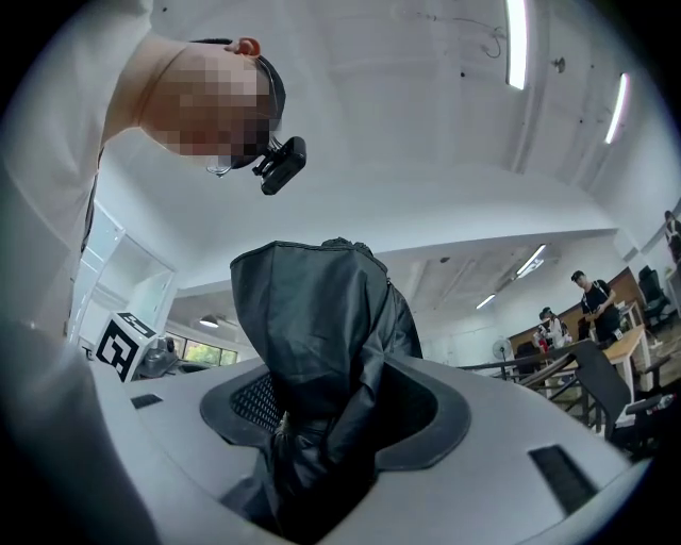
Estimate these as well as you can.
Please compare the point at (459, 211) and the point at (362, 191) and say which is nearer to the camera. Closer: the point at (459, 211)
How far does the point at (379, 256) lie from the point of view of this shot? 1.35 meters.
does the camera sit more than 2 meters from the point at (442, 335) yes
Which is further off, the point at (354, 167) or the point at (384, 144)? That's the point at (354, 167).
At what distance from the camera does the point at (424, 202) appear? It's 1.55 meters away.
